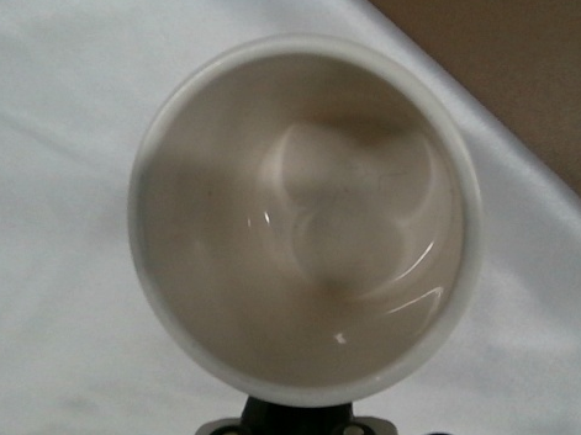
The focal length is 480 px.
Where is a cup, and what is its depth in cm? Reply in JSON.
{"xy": [305, 212], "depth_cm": 19.6}
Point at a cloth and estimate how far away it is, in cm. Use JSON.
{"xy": [580, 374], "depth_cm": 27.3}
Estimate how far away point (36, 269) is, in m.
0.292
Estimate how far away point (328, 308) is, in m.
0.186
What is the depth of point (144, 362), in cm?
29.5
